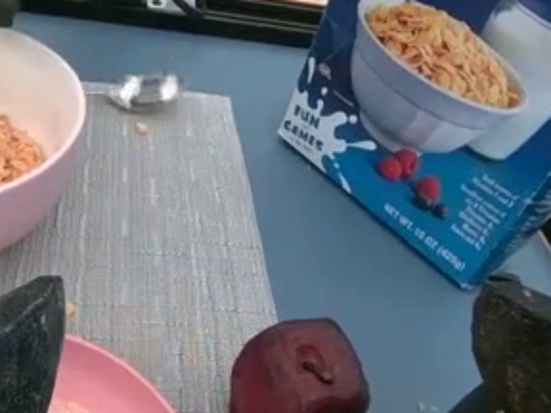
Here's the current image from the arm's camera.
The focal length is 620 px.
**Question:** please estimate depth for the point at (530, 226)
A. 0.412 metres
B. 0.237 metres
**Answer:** A

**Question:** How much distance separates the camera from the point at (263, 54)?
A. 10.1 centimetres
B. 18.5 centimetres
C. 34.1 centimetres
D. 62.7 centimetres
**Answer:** D

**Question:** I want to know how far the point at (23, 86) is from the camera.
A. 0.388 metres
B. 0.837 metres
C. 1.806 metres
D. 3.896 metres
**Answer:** A

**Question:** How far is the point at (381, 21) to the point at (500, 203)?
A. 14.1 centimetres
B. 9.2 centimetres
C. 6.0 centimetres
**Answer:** A

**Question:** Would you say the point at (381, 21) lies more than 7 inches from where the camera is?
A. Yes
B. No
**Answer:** A

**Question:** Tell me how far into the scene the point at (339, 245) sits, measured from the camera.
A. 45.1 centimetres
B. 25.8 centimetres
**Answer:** A

